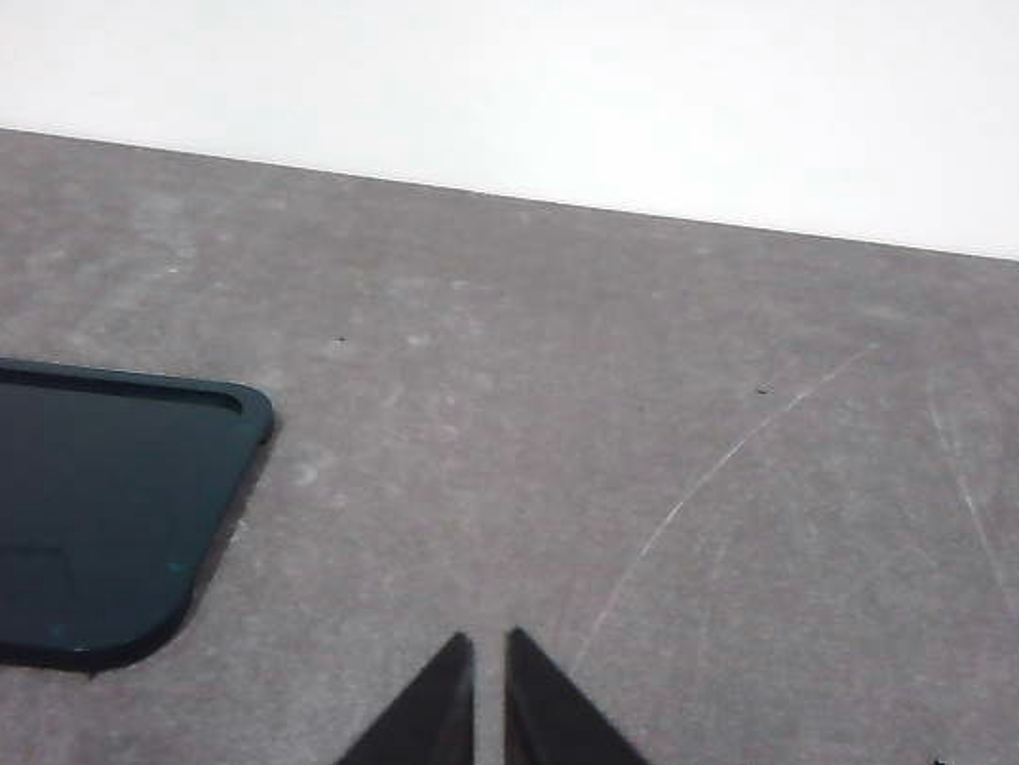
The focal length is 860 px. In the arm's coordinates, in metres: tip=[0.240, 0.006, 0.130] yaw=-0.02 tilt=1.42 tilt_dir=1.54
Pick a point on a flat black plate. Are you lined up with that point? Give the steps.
Flat black plate: pixel (35, 503)
Going straight down, the gripper lands: below the picture
Gap right in the picture ~ -0.157 m
Gap up in the picture ~ 0.169 m
Picture right, in the arm's axes = (cos(yaw), sin(yaw)) = (cos(-0.02), sin(-0.02)) = (1.000, -0.020)
Picture up, in the arm's axes = (-sin(yaw), cos(yaw)) = (0.020, 1.000)
Move = gap right * picture right + gap up * picture up = -0.157 * (1.000, -0.020) + 0.169 * (0.020, 1.000) = (-0.154, 0.172) m
New position = tip + move = (0.240, 0.006) + (-0.154, 0.172) = (0.086, 0.178) m
Length of the move = sqrt((-0.154)**2 + 0.172**2) = 0.231 m
Lined up (within 0.02 m)? 0.231 >= 0.02, so no
